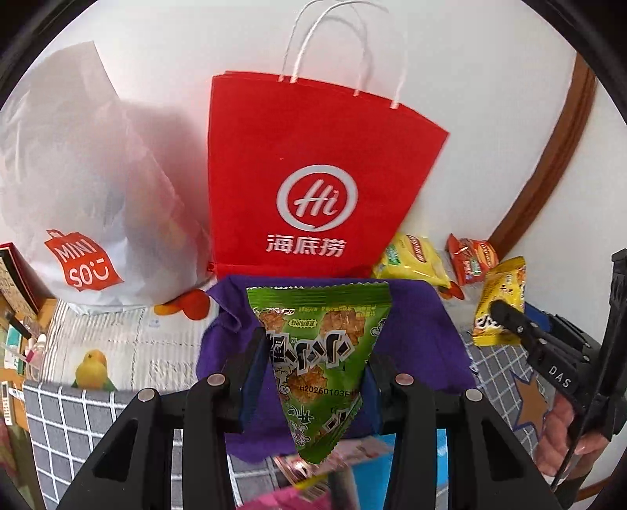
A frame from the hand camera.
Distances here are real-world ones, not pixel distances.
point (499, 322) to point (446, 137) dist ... 7 in
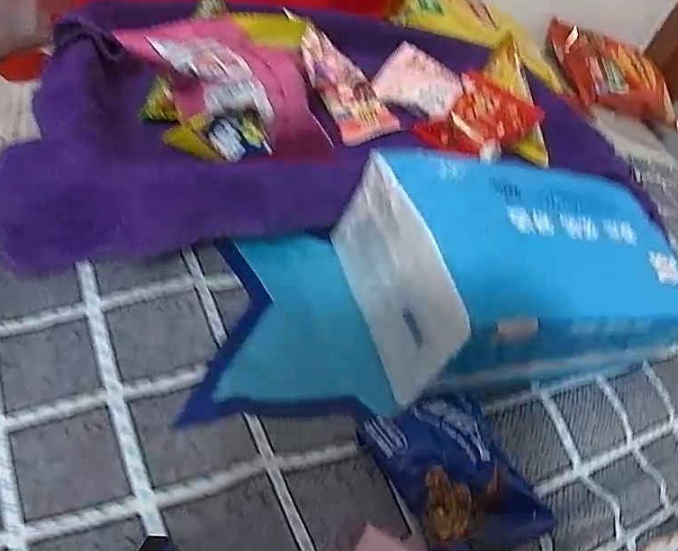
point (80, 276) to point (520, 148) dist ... 11 in
